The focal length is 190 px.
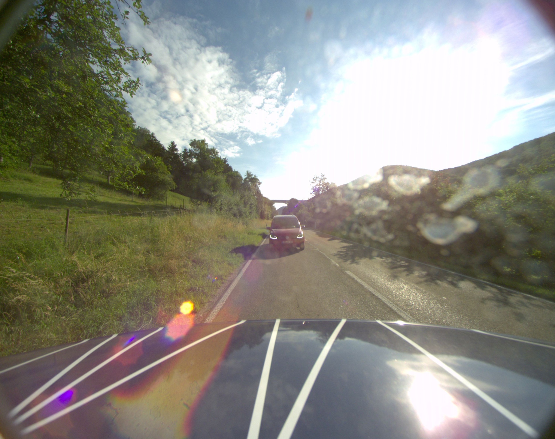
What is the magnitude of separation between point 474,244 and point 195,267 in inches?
459

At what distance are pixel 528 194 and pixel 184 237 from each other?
1513 cm

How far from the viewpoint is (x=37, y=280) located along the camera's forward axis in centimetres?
346

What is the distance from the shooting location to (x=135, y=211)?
15800mm

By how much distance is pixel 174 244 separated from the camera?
25.5 feet

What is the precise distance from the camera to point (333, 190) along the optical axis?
4779cm

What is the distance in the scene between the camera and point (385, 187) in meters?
15.3

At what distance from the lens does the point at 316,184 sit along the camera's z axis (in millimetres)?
48910

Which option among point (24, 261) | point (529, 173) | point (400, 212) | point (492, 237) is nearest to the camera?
point (24, 261)

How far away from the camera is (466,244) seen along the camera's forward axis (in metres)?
9.33

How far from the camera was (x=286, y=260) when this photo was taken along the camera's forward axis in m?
7.76

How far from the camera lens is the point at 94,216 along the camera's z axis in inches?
455

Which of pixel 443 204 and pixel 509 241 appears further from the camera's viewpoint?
pixel 443 204

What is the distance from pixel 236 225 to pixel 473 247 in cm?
1551

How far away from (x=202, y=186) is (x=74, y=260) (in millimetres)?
14807

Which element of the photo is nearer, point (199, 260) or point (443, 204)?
point (199, 260)

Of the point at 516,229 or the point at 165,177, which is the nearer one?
the point at 516,229

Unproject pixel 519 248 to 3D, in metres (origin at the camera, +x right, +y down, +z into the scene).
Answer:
(8.17, 0.89, 6.60)

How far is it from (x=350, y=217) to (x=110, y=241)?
2246 centimetres

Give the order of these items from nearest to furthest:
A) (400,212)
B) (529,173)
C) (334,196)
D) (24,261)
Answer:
(24,261) → (529,173) → (400,212) → (334,196)

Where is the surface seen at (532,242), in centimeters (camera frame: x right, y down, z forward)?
(835, 70, 641)

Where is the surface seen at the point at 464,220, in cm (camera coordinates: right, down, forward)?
(870, -5, 914)

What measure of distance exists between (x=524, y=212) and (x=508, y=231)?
256cm
